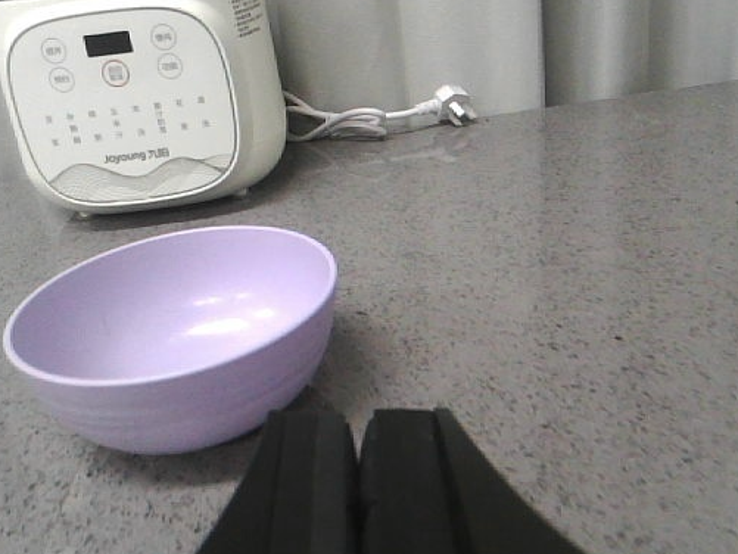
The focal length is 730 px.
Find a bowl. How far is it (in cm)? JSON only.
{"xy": [162, 345], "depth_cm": 34.5}
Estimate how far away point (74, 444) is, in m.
0.32
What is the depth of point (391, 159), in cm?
62.8
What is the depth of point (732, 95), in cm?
68.3
